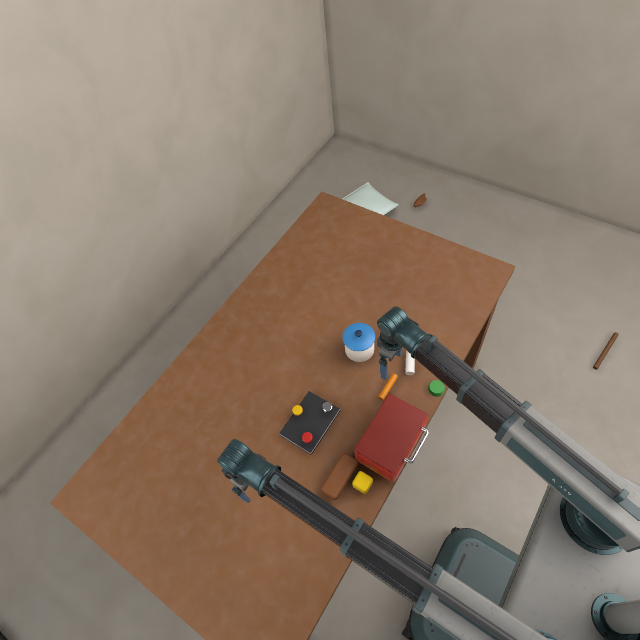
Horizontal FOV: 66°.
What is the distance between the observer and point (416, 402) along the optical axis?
5.373 feet

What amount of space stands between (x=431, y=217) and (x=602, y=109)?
3.463ft

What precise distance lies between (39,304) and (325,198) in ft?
4.43

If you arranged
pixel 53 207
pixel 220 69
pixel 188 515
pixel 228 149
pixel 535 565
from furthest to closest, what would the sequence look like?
pixel 228 149
pixel 220 69
pixel 53 207
pixel 188 515
pixel 535 565

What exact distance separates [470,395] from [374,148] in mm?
2818

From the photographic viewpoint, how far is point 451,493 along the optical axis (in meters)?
2.23

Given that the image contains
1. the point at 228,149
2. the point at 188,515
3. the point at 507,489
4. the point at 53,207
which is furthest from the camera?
the point at 228,149

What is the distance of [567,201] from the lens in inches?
119.11

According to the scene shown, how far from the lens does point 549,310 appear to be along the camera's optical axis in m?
2.70

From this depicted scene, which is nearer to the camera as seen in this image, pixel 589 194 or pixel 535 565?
pixel 535 565

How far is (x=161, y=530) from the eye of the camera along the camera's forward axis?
149.6cm

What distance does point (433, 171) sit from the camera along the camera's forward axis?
3377 millimetres

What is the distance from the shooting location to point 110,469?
5.303 feet

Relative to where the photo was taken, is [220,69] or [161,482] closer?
[161,482]

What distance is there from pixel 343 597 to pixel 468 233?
6.991 ft

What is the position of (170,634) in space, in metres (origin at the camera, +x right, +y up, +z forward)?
(-0.620, -1.305, 2.040)

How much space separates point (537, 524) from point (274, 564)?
28.86 inches

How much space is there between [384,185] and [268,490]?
2678 millimetres

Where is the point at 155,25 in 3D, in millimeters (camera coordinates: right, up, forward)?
(-694, 1242, 2072)

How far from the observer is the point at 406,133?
3327 millimetres

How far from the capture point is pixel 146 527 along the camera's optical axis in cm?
150.5

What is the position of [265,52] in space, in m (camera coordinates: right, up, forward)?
(-0.300, 1.471, 2.704)
